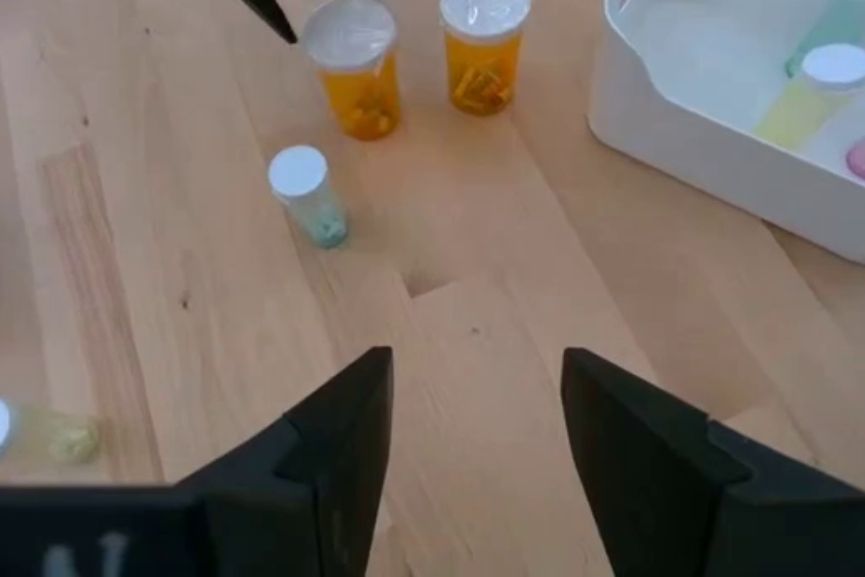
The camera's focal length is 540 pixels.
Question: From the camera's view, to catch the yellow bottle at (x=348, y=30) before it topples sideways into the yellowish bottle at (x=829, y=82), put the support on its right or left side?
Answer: right

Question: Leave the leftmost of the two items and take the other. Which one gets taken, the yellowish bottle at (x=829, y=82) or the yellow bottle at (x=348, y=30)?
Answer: the yellowish bottle

